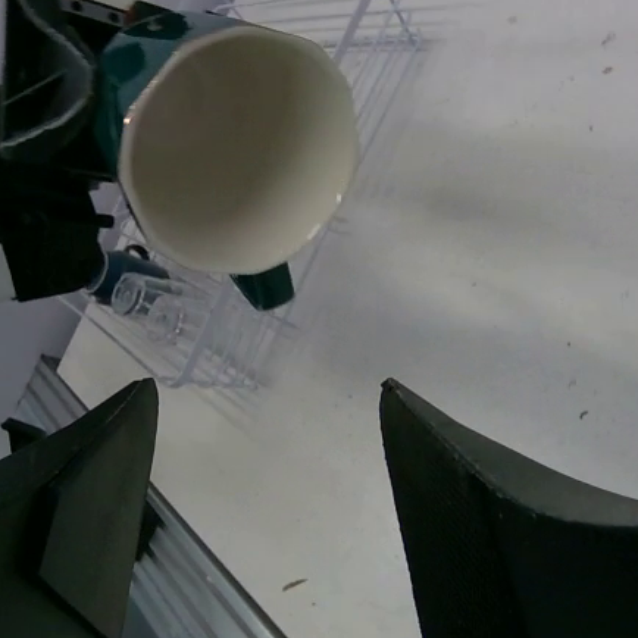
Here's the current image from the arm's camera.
Input: width of the teal cup located at (227,127)?
Output: Measured across, the teal cup located at (227,127) comes to 3.8 in.
Input: Measure the straight-line distance from the mug handle located at (269,288) to the teal cup located at (227,127).
Output: A straight line from the mug handle located at (269,288) to the teal cup located at (227,127) would be 2.6 in long.
Input: What distance is the mug handle located at (269,288) from the camera at?
Output: Seen from the camera, the mug handle located at (269,288) lies at a depth of 9.4 in.
